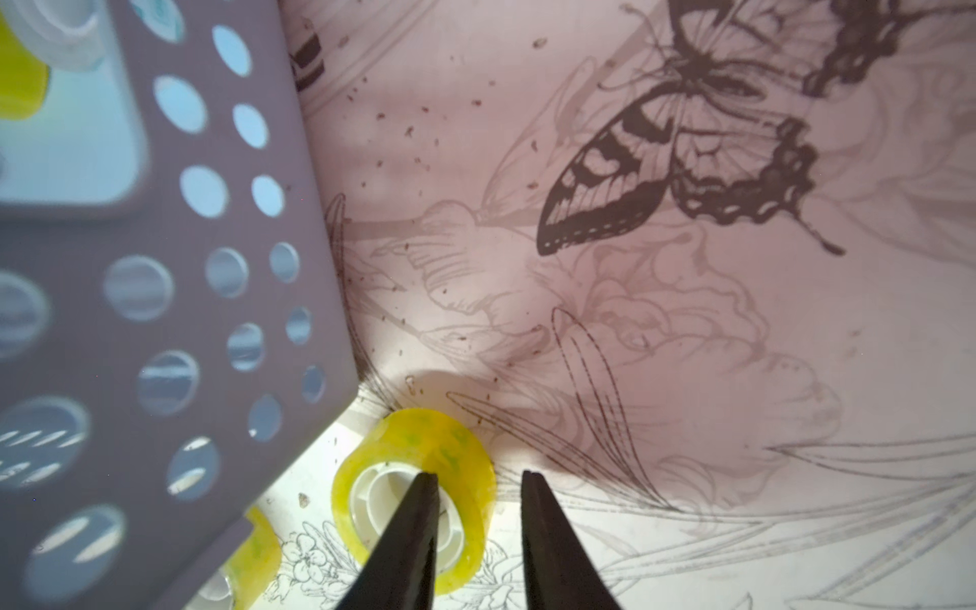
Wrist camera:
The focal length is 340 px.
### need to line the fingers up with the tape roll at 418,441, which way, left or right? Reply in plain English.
Horizontally, the tape roll at 418,441 is offset from the gripper to the left.

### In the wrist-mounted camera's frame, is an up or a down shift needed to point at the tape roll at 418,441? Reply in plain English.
As shown by the wrist cam, the gripper reaches the tape roll at 418,441 in aim by moving up.

